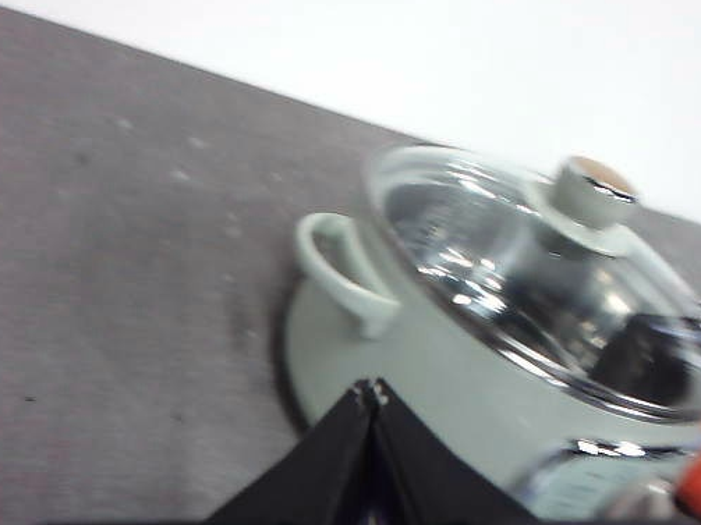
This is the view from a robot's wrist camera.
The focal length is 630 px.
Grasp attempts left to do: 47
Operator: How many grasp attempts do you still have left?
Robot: I have 47 grasp attempts left.
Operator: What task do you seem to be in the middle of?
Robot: I seem to be working near a lidded cooking pot, but the exact task isn't clear from this view.
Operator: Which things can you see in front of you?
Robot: I can see a pale green pot with a clear lid, a grey-brown surface, dark gripper fingers, and part of a shiny rounded object with something red beside it.
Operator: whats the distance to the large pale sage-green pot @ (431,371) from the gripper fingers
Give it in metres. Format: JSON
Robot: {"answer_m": 0.163}
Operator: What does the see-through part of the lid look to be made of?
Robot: It looks to be made of clear glass.
